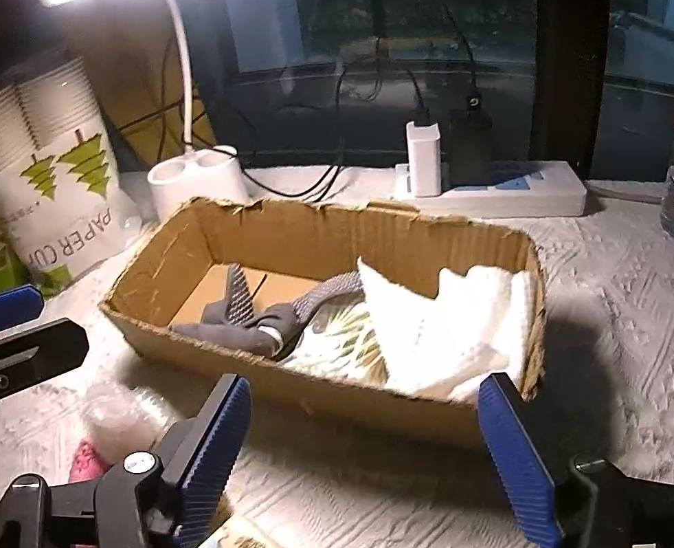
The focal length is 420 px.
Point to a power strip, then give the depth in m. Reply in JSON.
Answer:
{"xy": [495, 192], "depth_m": 0.367}

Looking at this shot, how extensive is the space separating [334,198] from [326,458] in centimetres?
28.0

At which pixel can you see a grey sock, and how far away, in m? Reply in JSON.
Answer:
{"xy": [260, 330], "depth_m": 0.262}

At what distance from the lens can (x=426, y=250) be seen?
0.281 m

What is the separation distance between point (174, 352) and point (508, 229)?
8.67 inches

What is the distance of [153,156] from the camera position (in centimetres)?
50.7

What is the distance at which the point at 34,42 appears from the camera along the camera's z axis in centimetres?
28.7

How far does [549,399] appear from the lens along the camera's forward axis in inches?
8.92

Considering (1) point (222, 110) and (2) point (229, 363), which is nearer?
(2) point (229, 363)

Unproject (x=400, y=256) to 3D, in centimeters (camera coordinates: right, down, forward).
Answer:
(4.4, -1.2, 29.0)

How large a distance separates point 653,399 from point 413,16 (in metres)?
0.461

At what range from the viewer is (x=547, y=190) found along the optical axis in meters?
0.359

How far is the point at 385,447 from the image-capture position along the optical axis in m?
0.223

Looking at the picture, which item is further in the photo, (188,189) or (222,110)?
(222,110)

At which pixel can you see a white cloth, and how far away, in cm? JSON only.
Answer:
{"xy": [439, 326], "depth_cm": 22.0}

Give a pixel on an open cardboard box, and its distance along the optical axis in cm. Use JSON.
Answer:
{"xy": [301, 229], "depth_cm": 31.0}

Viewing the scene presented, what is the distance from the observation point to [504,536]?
0.563 ft

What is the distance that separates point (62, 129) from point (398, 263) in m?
0.318

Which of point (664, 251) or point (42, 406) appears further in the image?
point (664, 251)

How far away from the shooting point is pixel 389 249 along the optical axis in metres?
0.291

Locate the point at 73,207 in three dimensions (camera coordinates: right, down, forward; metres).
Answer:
(-0.251, -0.061, 0.342)
